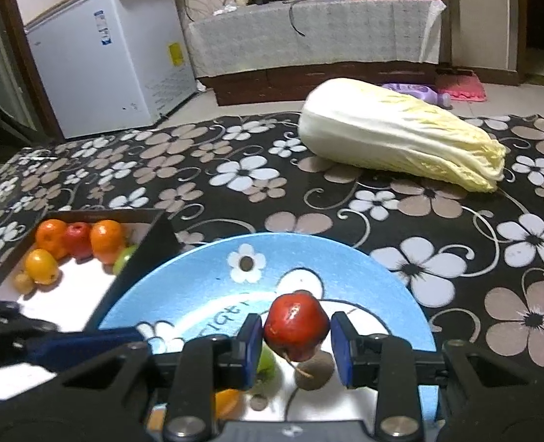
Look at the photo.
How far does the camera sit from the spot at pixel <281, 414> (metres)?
It's 0.180 m away.
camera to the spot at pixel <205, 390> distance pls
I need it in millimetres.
Approximately 71 mm.
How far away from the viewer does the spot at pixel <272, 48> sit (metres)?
About 1.641 m.
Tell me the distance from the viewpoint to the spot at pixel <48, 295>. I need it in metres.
That's 0.301 m.
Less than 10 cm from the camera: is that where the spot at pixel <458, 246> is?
no
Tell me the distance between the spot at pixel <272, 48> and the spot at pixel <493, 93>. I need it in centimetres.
About 117.2 cm.
